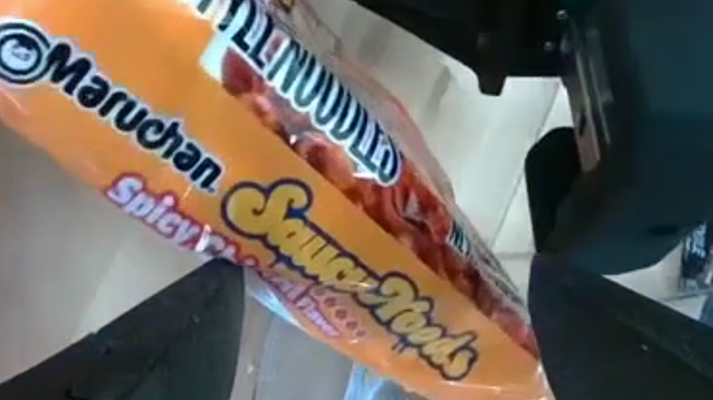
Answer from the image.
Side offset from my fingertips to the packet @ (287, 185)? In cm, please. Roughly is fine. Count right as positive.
-2

